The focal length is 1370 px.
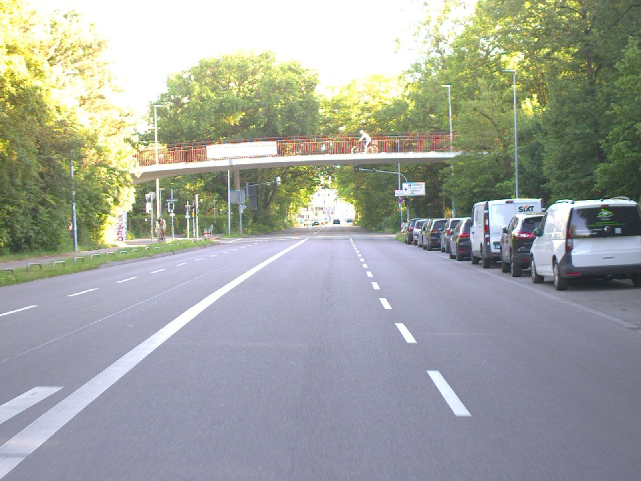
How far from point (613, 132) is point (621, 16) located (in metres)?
4.74

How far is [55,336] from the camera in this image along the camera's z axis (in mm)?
16885

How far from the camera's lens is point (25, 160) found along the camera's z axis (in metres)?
48.4

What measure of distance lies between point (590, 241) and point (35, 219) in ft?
104

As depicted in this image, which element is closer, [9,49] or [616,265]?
[616,265]

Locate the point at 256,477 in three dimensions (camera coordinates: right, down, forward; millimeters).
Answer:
(-371, 1371, 7979)

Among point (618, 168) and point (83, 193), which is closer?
point (618, 168)

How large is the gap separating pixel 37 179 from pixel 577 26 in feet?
72.6

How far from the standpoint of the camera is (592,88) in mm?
49791

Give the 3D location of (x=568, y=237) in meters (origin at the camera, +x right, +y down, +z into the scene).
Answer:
(5.05, -0.07, 28.01)

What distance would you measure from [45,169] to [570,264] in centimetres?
2466

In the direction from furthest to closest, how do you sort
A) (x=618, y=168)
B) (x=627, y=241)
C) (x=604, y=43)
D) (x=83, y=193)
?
1. (x=83, y=193)
2. (x=604, y=43)
3. (x=618, y=168)
4. (x=627, y=241)

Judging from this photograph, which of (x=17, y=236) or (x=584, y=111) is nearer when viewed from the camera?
(x=584, y=111)

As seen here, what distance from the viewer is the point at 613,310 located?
22.0m

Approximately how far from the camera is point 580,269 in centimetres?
2722

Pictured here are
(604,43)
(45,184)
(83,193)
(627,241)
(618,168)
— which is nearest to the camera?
(627,241)

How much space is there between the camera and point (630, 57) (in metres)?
50.3

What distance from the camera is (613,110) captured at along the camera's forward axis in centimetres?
4934

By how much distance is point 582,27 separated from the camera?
5040 cm

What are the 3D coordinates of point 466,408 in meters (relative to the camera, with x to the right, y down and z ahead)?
(1.16, 1.33, 10.96)

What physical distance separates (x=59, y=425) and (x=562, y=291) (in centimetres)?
1856

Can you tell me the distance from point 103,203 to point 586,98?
1281 inches

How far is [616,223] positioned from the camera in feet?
89.2
